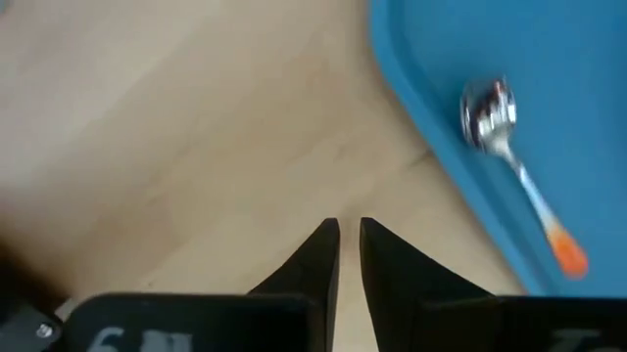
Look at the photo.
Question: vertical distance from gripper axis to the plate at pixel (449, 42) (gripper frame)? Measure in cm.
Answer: 6.8 centimeters up

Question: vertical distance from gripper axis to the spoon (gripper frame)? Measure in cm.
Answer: 3.2 centimeters up

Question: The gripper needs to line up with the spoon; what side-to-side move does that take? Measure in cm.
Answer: 9.1 centimeters to the right

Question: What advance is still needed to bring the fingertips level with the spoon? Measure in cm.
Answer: About 9.4 centimeters

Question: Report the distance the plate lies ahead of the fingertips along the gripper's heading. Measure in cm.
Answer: About 10.9 centimeters

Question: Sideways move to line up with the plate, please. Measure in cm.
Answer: 6.9 centimeters to the right

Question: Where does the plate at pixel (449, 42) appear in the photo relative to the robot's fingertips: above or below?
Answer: Above

